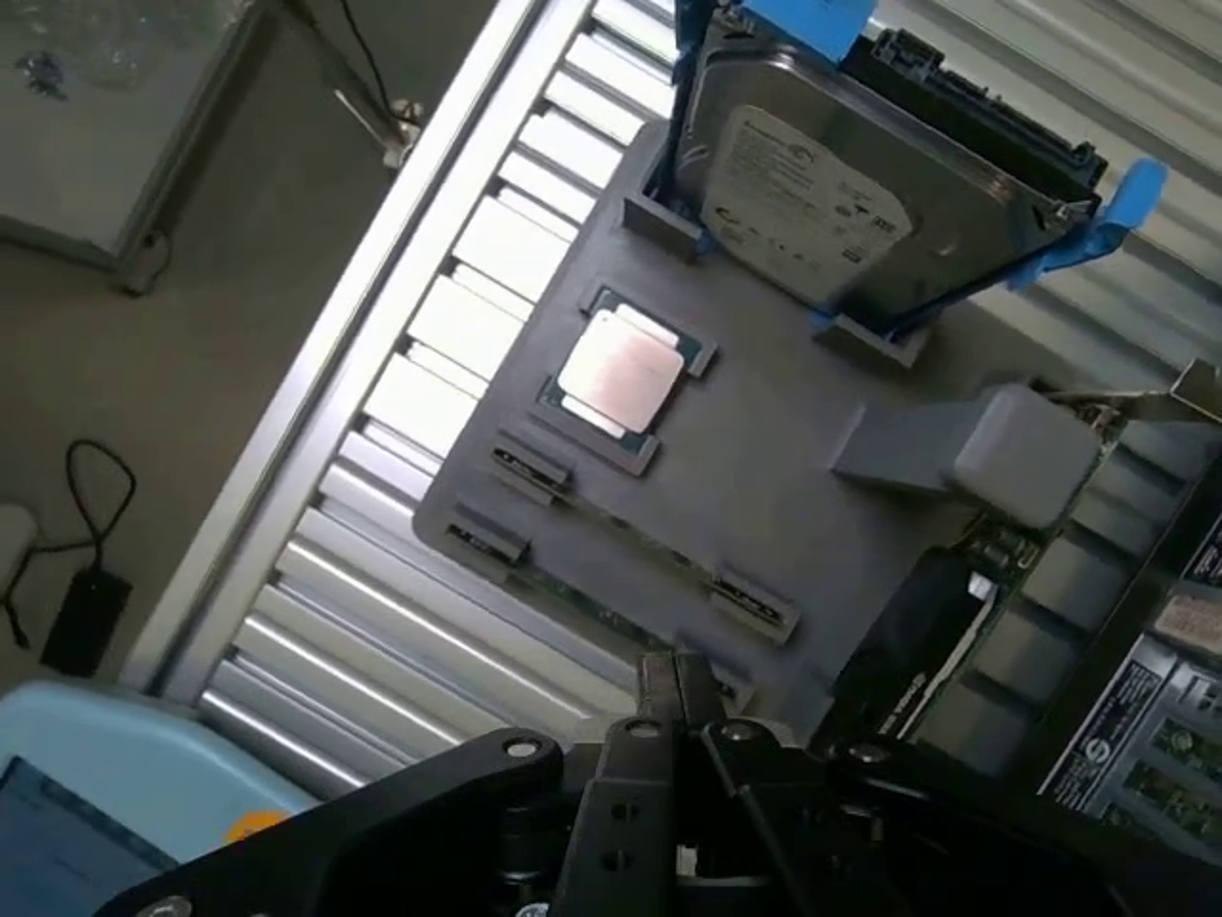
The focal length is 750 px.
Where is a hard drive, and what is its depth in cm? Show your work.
Pixel: (884, 190)
Opposite edges: (695, 67), (1013, 265)
Size in the image = sqrt((1013 - 695)^2 + (265 - 67)^2) = 375 px
Physical size ≈ 10.0 cm
Depth = focal length * physical size / size in the image = 750 * 10.0 / 375 = 20.0 cm
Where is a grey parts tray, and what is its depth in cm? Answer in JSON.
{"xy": [701, 530], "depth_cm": 32.7}
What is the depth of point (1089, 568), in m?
0.333
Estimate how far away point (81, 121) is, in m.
1.029
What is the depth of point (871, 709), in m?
0.264
